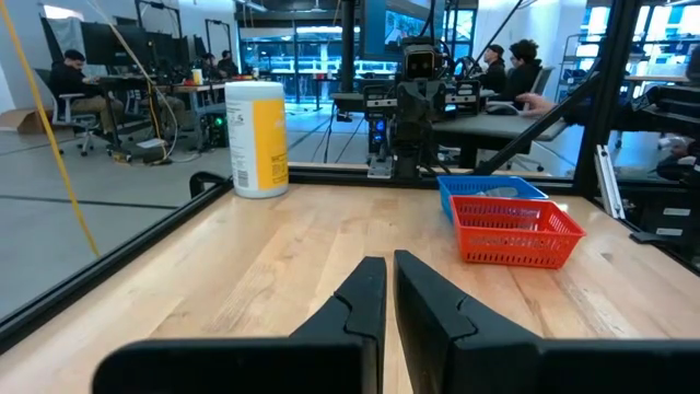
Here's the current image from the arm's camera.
**Find which of the point at (x=579, y=321) and the point at (x=278, y=236) lies farther from the camera.
A) the point at (x=579, y=321)
B) the point at (x=278, y=236)**
B)

**Report the depth value at the point at (x=672, y=302).
A) 580 mm
B) 1289 mm
C) 865 mm
D) 390 mm**
D)

**How far into the scene is the point at (x=271, y=309), counting from the camera?
A) 379 mm
B) 63 mm
C) 208 mm
D) 115 mm**
A)

**Which is closest to the camera between the point at (x=394, y=213) and the point at (x=34, y=54)?
A) the point at (x=394, y=213)
B) the point at (x=34, y=54)**
A)

**Compute the depth of the point at (x=109, y=33) in camera coordinates.
A) 3510 mm
B) 5807 mm
C) 2122 mm
D) 9606 mm**
A)

**The point at (x=34, y=54) from the point at (x=278, y=236), distance?
A) 6724 mm
B) 9501 mm
C) 4759 mm**
C)

